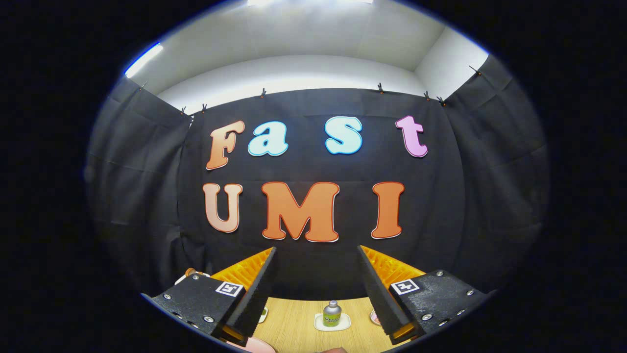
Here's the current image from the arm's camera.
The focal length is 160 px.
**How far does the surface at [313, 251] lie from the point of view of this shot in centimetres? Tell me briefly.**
Roughly 68 centimetres.

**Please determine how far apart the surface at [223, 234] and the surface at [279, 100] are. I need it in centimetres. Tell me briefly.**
Roughly 94 centimetres in a straight line.

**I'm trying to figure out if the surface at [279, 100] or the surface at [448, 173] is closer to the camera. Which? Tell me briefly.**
The closer one is the surface at [448, 173].

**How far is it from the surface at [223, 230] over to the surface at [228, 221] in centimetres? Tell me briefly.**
~8 centimetres

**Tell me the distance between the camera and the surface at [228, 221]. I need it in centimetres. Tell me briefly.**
About 74 centimetres.

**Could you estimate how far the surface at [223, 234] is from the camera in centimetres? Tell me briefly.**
About 74 centimetres.

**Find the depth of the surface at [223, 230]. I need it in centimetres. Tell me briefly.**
Estimated at 74 centimetres.

